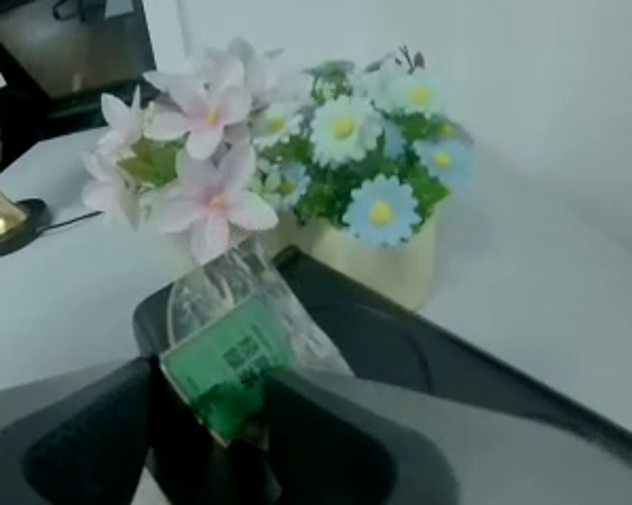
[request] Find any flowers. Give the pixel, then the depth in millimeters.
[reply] (261, 151), 176 millimeters
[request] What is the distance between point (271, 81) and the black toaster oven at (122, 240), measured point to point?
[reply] I can't spot any black toaster oven.
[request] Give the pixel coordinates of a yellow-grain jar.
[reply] I don't see the yellow-grain jar anywhere in the frame.
